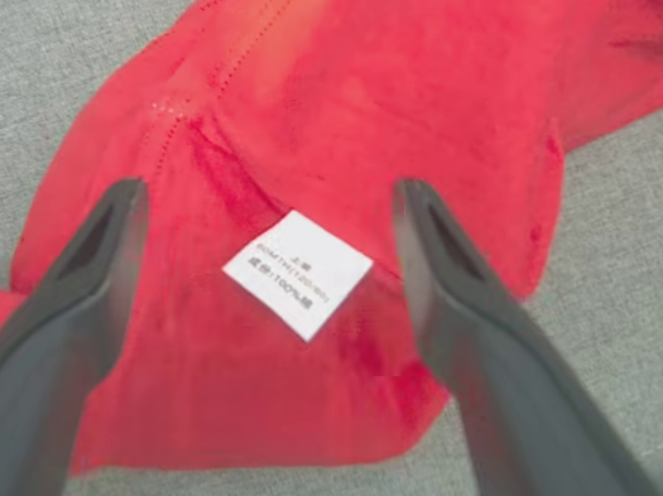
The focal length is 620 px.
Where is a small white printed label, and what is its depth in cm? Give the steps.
Position in the image: (299, 273)
Endpoints: (260, 235), (341, 303)
Size in pixels = √((341 - 260)² + (303 - 235)²) = 106 px
True size ≈ 2.6 cm
Distance = focal length · true size / size in pixels = 620 · 2.6 / 106 = 15.2 cm
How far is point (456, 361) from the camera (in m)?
0.080
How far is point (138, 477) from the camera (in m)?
0.205
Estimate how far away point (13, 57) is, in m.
0.225
